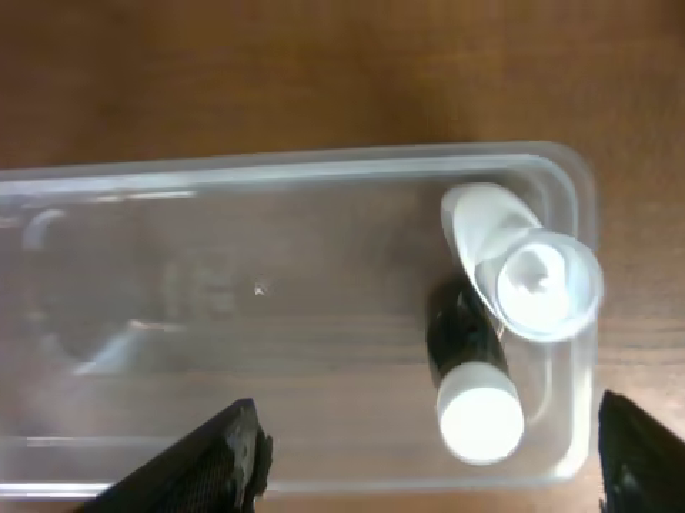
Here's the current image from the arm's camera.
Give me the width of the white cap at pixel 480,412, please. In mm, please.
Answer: That'd be about 30 millimeters.
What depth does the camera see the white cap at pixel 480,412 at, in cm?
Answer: That's 16.1 centimeters.
